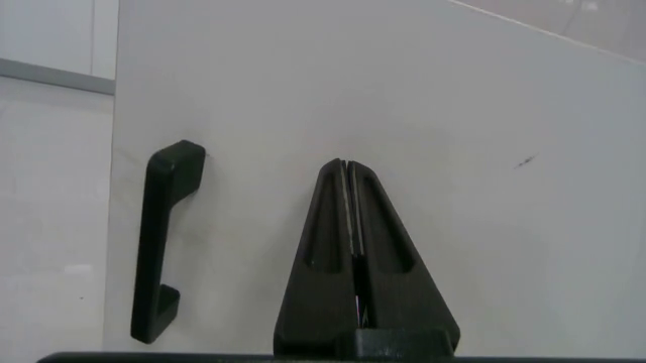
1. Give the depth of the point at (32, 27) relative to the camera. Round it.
1.32 m
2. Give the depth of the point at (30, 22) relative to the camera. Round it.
1.31 m
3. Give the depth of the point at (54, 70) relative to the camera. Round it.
1.42 m
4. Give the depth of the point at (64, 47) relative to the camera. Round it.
1.39 m
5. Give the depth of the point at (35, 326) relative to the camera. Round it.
0.69 m
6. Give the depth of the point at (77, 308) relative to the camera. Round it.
0.75 m
